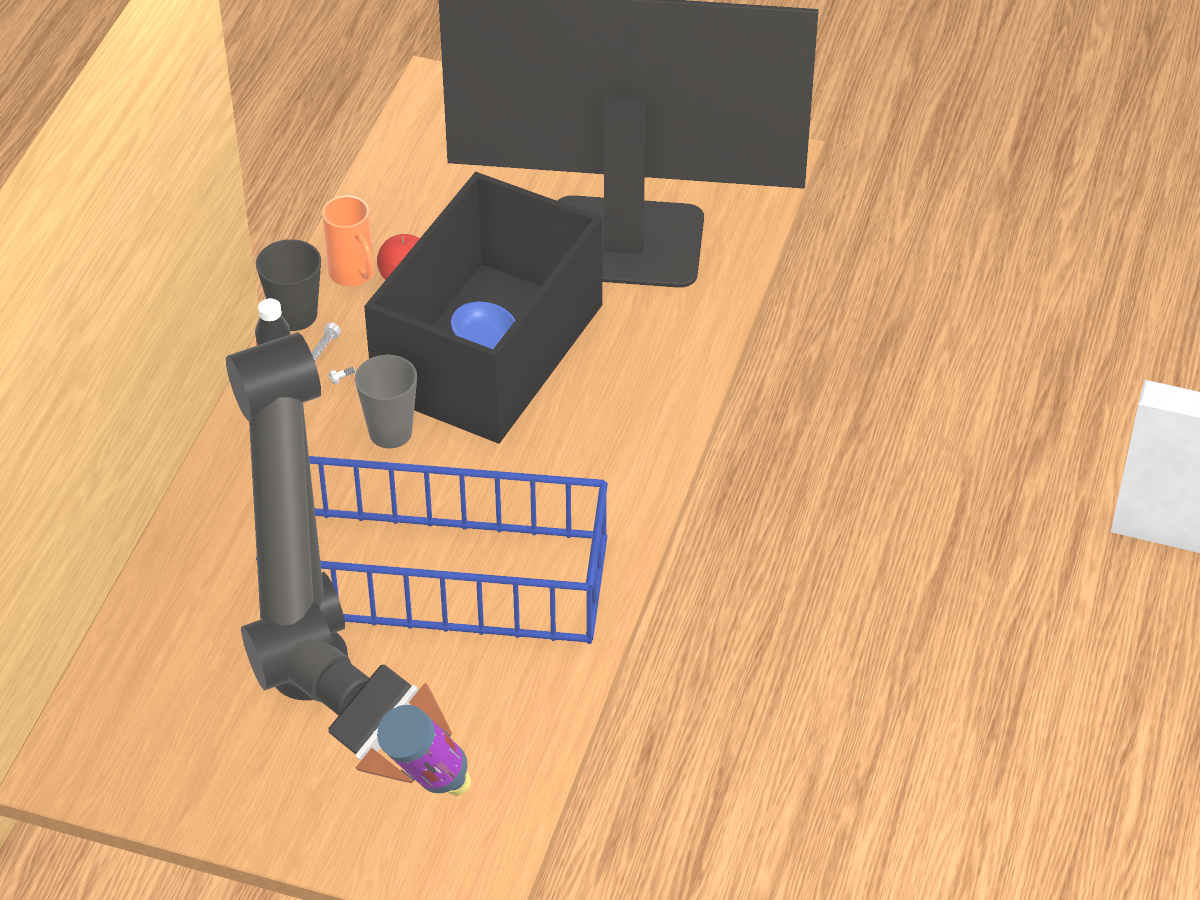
<question>Depth to the monitor at 632,107, please.</question>
<answer>3.70 metres.</answer>
<question>What's the camera depth reading for the bolt at 328,335?</question>
<answer>3.78 metres.</answer>
<question>How far back from the lens is the cup at 292,279?</question>
<answer>3.82 metres.</answer>
<question>quick check: the spot at 184,330 or the spot at 553,585 closer to cam?</question>
<answer>The spot at 553,585.</answer>
<question>Which is closest to the camera between the spot at 671,241 and the spot at 529,585?</question>
<answer>The spot at 529,585.</answer>
<question>camera to the spot at 688,34 distance pls</question>
<answer>3.62 metres.</answer>
<question>Where along the depth axis is the spot at 509,202, counting from the camera?</question>
<answer>3.77 metres.</answer>
